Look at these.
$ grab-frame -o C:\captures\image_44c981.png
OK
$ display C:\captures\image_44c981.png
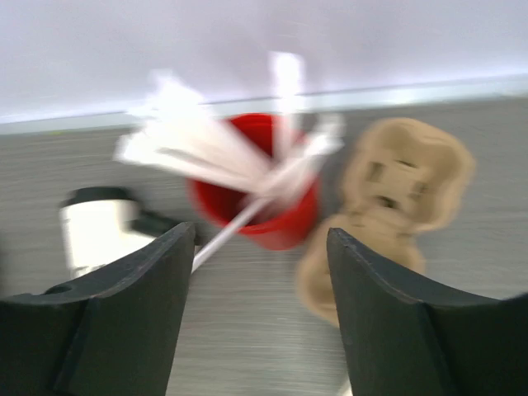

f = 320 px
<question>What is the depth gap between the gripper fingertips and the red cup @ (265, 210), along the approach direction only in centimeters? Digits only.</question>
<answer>9.1</answer>
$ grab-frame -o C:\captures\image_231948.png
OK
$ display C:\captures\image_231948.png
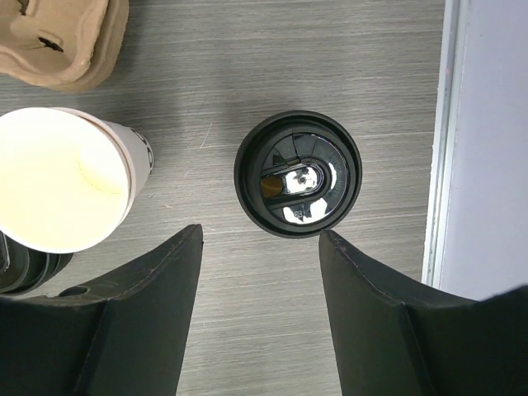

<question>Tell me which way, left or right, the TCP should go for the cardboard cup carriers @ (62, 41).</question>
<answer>left</answer>
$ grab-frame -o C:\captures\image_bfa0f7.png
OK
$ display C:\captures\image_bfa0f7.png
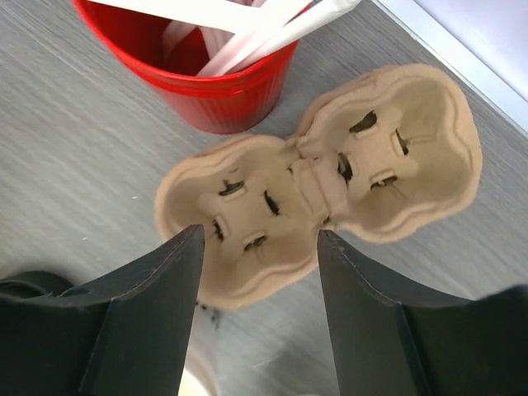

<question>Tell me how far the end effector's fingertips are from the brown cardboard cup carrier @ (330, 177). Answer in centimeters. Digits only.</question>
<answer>8.5</answer>
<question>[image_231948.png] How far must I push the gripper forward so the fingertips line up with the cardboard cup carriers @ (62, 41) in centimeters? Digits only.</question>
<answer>17.2</answer>
